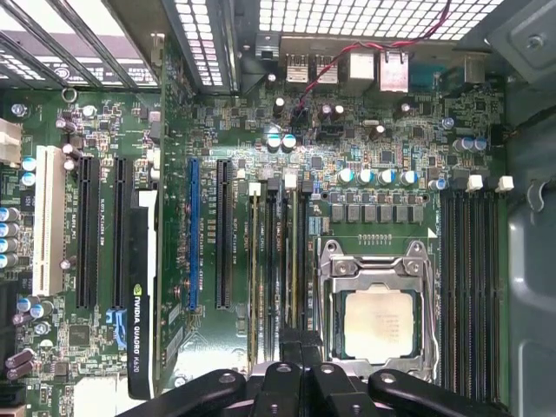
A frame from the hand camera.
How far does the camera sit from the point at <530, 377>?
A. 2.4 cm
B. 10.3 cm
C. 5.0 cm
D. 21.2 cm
D.
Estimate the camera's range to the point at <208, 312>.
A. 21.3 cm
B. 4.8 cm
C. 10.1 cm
A.
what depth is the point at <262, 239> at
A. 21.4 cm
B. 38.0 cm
A.
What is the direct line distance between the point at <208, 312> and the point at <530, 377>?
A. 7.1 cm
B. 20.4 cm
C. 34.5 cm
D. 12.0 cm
B.
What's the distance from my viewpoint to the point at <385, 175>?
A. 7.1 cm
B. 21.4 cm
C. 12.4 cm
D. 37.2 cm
B.
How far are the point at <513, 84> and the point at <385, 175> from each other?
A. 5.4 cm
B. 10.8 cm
B.
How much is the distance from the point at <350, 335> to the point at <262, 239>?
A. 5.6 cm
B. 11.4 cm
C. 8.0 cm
C.
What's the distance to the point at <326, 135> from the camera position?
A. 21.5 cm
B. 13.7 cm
A.
